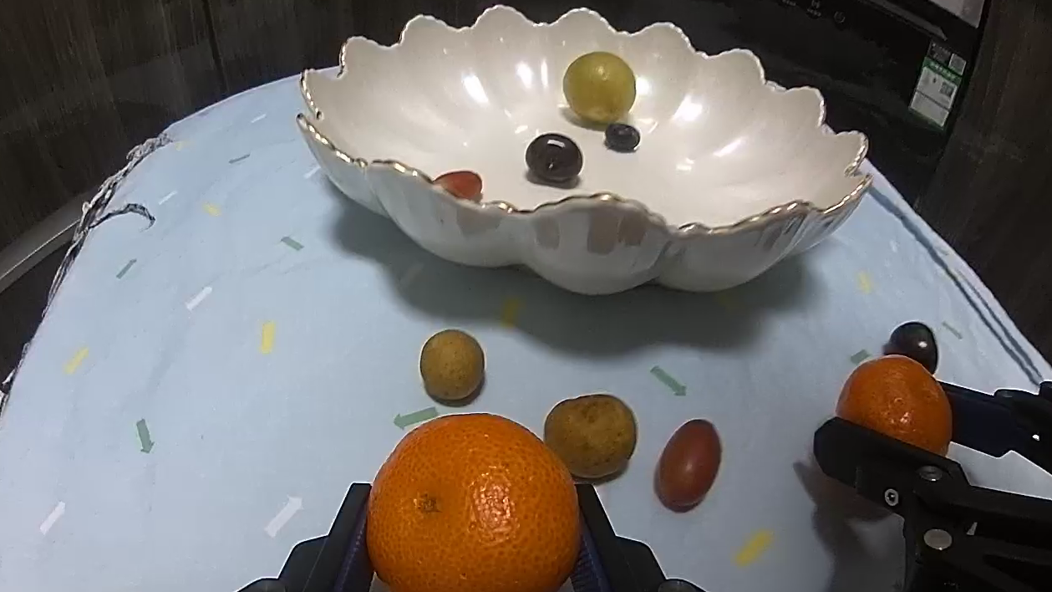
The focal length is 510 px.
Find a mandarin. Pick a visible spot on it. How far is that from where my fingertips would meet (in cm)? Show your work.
Where the fingertips would meet: pixel (463, 500), depth ≈ 13.1 cm
Mandarin: pixel (472, 548), depth ≈ 8.9 cm
Forward = object depth - fingertip depth = 8.9 - 13.1 = -4.2 cm
Right of the fingertips ≈ 0.2 cm
Down from the fingertips ≈ -0.2 cm
Total distance = sqrt(forward^2 + right^2 + down^2) = sqrt((-4.2)^2 + 0.2^2 + (-0.2)^2) = 4.2 cm
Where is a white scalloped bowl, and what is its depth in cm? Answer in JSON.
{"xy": [560, 207], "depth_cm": 13.4}
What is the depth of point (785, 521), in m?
0.138
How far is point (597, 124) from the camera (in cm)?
29.9
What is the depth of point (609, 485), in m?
0.152
